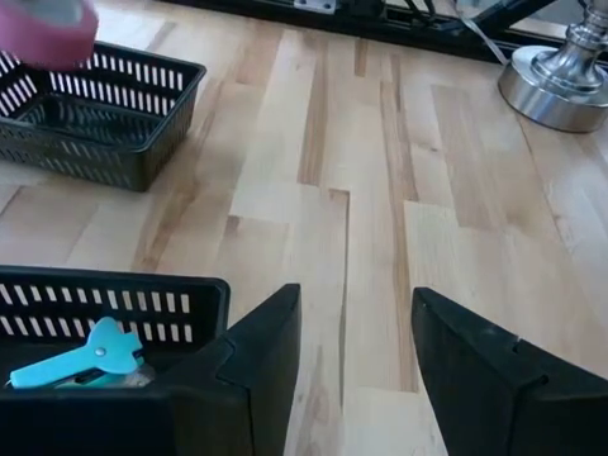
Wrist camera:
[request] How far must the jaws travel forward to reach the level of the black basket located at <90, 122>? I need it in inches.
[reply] approx. 9.7 inches
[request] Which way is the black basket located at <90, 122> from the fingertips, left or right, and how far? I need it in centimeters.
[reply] 19.9 centimeters left
